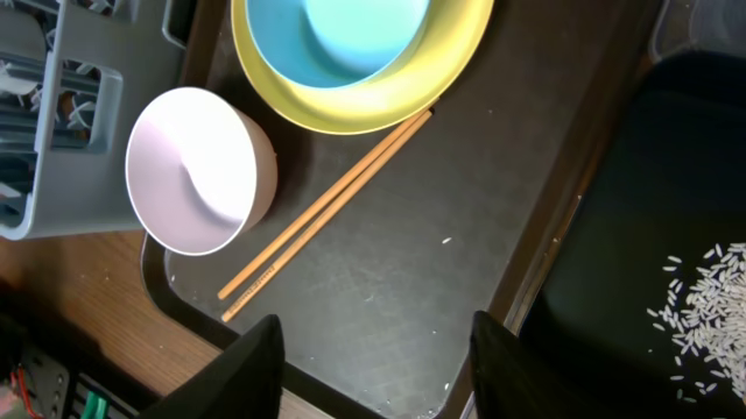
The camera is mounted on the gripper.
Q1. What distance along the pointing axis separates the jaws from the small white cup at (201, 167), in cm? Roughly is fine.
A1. That'd be 22 cm.

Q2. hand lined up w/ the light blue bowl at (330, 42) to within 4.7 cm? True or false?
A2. False

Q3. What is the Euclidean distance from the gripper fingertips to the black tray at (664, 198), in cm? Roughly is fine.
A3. That's about 21 cm.

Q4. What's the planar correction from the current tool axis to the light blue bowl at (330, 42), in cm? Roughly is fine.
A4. It's 3 cm to the left and 7 cm up.

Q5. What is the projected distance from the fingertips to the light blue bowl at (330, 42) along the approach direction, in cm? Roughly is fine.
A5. Estimated 22 cm.

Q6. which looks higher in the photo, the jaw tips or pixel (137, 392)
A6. The jaw tips are higher in the photo.

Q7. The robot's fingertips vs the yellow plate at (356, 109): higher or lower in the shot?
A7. In the shot, the robot's fingertips appear lower than the yellow plate at (356, 109).

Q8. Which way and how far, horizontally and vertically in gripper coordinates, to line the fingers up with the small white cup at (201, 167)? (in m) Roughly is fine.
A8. The sideways and vertical offset from the gripper's axis to the small white cup at (201, 167) is 0.14 m to the left and 0.03 m down.

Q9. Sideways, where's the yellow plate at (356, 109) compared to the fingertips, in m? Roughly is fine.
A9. It's 0.01 m to the left.

